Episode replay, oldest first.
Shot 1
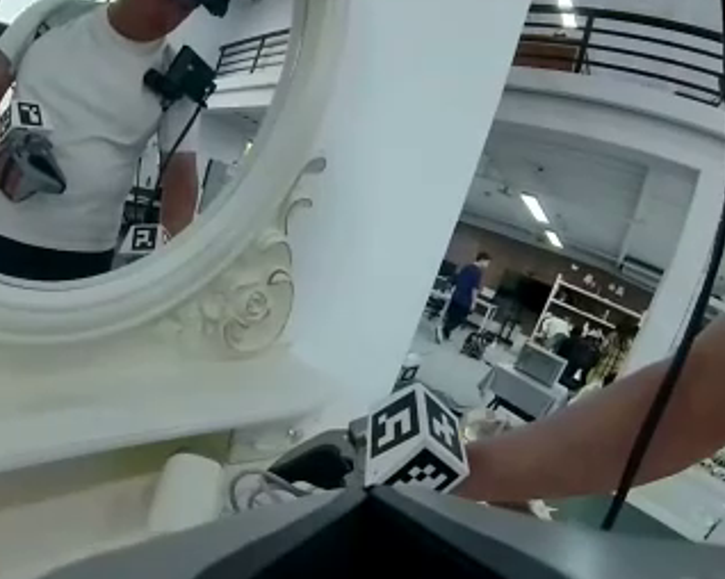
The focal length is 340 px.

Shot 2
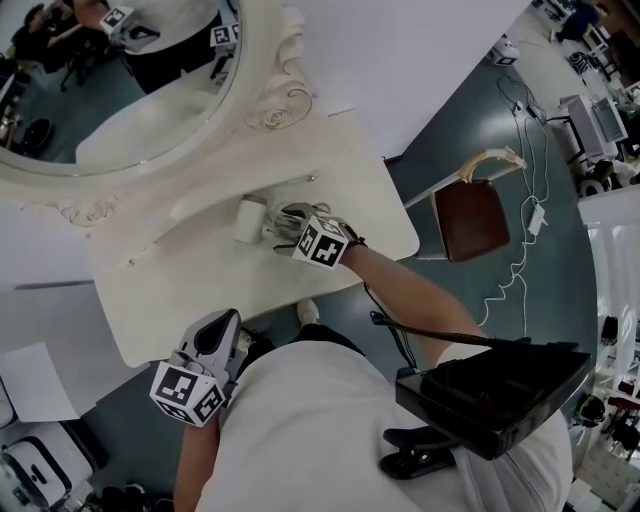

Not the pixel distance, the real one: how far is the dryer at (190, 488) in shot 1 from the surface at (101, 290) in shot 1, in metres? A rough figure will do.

~0.2 m

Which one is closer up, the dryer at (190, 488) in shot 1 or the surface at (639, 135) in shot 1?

the dryer at (190, 488) in shot 1

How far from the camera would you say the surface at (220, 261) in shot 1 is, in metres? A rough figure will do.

~0.4 m

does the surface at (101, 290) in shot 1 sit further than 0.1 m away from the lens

yes

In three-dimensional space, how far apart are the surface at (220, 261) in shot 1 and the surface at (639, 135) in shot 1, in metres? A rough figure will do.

~3.2 m

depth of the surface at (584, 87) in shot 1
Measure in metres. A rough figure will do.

~2.4 m

